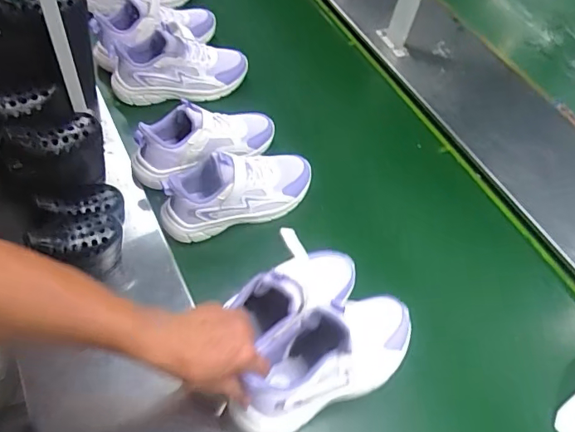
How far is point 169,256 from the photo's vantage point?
0.725m

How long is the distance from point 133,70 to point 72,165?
10.42 inches

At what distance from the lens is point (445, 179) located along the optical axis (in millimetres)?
947

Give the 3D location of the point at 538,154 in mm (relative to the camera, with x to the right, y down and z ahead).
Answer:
(480, -119, 966)

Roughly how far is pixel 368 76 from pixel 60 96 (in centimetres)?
66.2

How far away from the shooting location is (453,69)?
3.461ft

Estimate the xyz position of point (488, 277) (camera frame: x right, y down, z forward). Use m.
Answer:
(0.336, 0.102, 0.838)

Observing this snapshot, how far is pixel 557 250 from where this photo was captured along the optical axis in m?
0.806

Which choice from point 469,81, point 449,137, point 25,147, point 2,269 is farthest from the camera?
point 469,81

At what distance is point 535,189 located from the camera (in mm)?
939

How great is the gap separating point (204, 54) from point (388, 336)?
61.5cm

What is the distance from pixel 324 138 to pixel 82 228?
2.157 feet

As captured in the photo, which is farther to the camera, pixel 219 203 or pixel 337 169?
pixel 337 169

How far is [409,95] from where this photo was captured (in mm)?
1008

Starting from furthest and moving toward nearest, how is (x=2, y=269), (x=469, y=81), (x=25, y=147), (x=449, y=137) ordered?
(x=469, y=81), (x=449, y=137), (x=25, y=147), (x=2, y=269)

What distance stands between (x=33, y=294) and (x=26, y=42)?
458 millimetres

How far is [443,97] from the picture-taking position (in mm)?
1022

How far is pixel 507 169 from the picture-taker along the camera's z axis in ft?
3.163

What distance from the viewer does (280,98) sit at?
117.5 centimetres

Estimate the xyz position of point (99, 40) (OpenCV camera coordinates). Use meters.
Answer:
(-0.363, -0.340, 0.917)

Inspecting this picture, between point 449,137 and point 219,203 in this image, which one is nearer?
point 219,203

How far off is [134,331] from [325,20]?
39.11 inches

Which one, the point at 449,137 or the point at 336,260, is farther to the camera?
the point at 449,137
